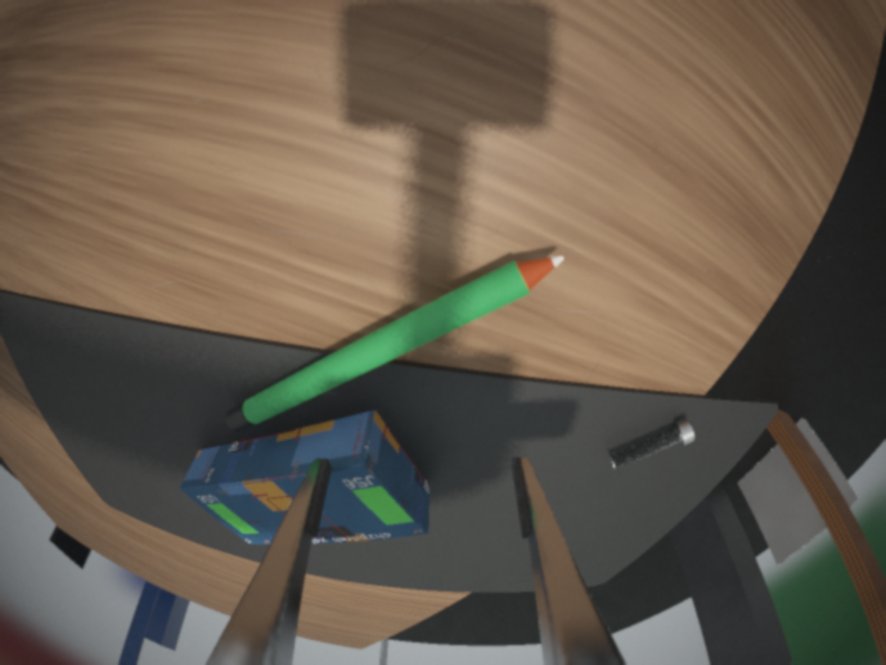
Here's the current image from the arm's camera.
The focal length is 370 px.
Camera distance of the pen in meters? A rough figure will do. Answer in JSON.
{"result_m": 0.11}
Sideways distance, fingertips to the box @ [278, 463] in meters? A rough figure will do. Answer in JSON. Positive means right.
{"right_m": -0.06}
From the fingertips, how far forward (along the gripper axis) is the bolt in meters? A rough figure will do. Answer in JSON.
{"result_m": 0.02}
